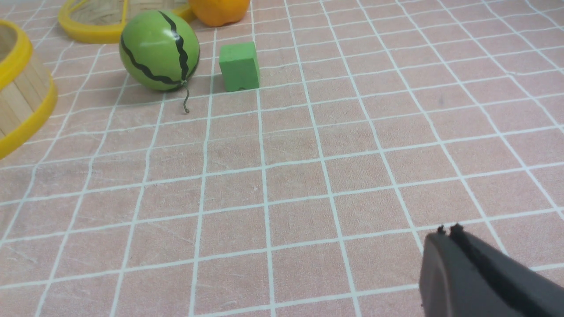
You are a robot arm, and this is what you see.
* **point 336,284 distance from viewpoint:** 24 cm
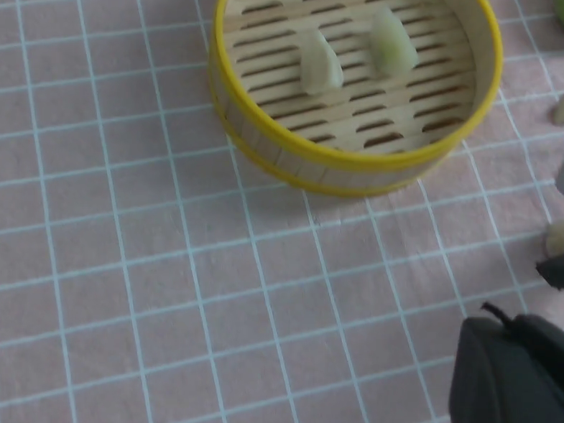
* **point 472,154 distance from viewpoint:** 55 cm
